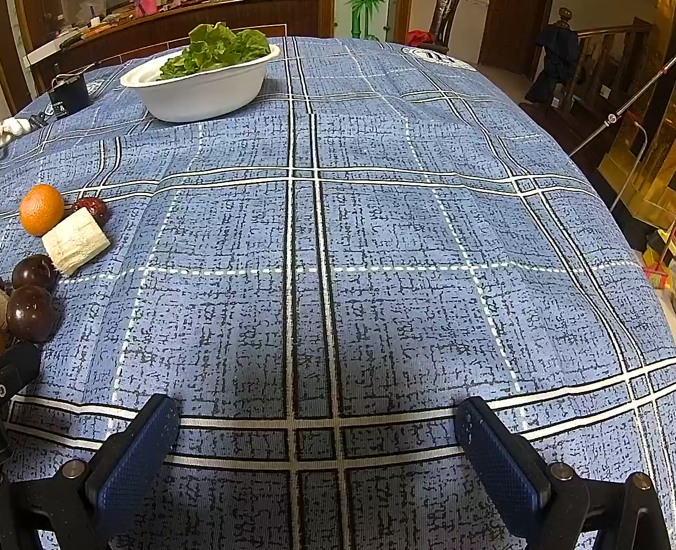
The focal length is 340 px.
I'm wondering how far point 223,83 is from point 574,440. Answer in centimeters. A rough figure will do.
31 cm
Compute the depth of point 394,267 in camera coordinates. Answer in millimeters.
154 mm
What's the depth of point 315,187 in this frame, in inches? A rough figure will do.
8 in
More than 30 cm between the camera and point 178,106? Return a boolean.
False
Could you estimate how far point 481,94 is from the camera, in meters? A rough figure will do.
0.33 m
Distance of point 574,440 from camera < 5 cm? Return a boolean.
False
